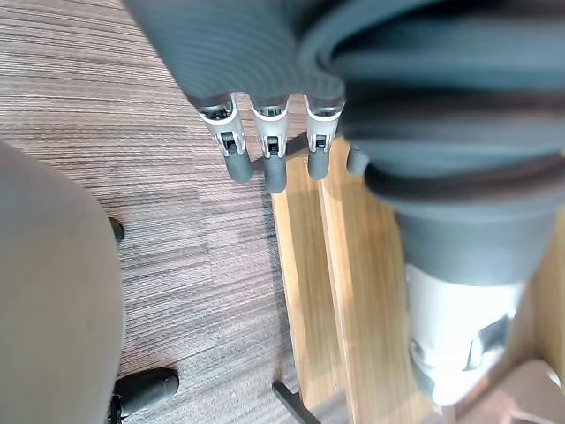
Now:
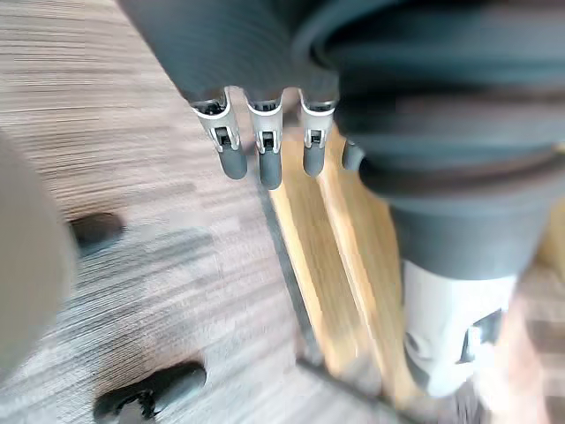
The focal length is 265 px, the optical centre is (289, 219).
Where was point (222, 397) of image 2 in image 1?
[193, 409]
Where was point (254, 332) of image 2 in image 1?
[236, 349]
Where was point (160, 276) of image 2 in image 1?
[149, 280]
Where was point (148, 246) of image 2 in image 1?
[141, 250]
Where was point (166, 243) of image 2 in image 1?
[159, 248]
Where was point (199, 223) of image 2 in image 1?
[196, 231]
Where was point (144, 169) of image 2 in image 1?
[148, 169]
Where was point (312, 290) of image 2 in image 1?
[301, 319]
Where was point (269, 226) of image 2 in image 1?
[268, 242]
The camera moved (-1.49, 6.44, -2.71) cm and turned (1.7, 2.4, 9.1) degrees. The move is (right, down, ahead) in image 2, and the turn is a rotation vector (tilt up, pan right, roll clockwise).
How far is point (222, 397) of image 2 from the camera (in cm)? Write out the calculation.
Match in image 1: (193, 409)
Lens distortion: small
Without the rotation = (193, 409) rotated by (-1.7, -2.4, -9.1) degrees = (211, 438)
Disparity in y = 438 - 397 = 41 px
Pixels from centre = 438 - 219 = 219 px
Depth = (focal length · move down - pixels from centre · move ahead) / disparity = (265 · 6.44 - 219 · (-2.71)) / 41 = (1706.6 - (-593.49)) / 41 = 2300.09 / 41 = 56.1 cm
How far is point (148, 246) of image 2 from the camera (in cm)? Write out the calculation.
Match in image 1: (141, 250)
Lens distortion: small
Without the rotation = (141, 250) rotated by (-1.7, -2.4, -9.1) degrees = (133, 283)
Disparity in y = 283 - 246 = 37 px
Pixels from centre = 283 - 219 = 64 px
Depth = (focal length · move down - pixels from centre · move ahead) / disparity = (265 · 6.44 - 64 · (-2.71)) / 37 = (1706.6 - (-173.44)) / 37 = 1880.04 / 37 = 50.8 cm
